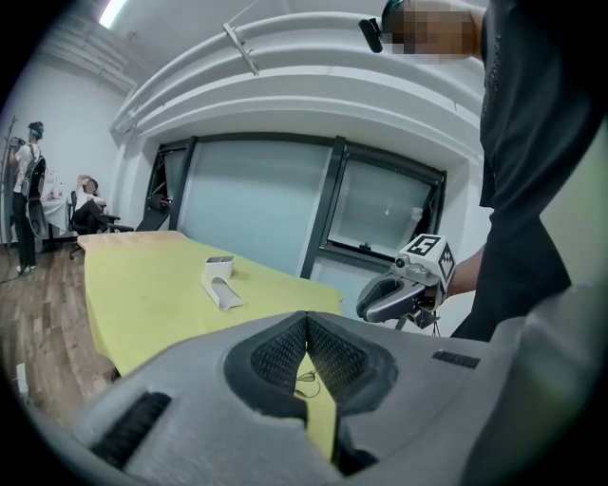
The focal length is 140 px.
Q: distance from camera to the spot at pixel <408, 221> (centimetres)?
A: Estimated at 113.1cm.
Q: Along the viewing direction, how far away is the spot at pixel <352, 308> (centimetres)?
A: 114.0cm.
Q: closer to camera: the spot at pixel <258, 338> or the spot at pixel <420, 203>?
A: Looks like the spot at pixel <258, 338>.
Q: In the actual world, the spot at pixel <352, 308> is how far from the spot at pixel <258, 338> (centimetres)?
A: They're about 128.6cm apart.
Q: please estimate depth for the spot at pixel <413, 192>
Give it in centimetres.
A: The camera is 106.7cm from the spot at pixel <413, 192>.
